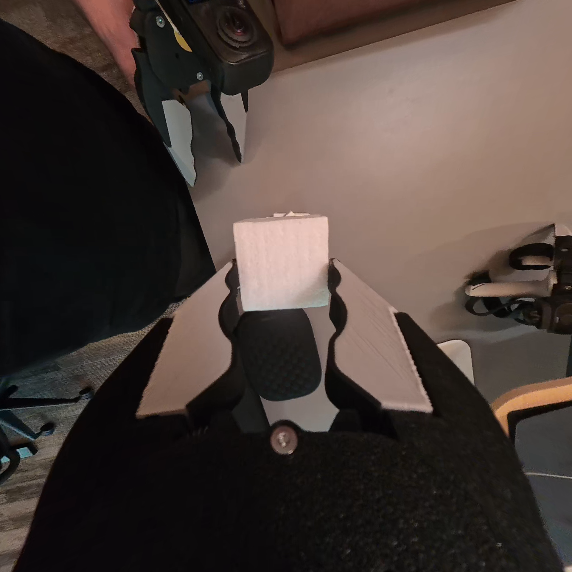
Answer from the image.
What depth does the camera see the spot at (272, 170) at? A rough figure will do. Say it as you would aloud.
thirty-four centimetres

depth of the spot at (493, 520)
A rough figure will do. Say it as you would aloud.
four centimetres

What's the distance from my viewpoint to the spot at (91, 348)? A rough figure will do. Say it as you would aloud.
one hundred thirty-three centimetres

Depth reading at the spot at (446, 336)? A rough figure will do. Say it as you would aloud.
forty-two centimetres

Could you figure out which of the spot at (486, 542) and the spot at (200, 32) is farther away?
the spot at (200, 32)

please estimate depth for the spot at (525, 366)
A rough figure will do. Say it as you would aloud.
forty-four centimetres

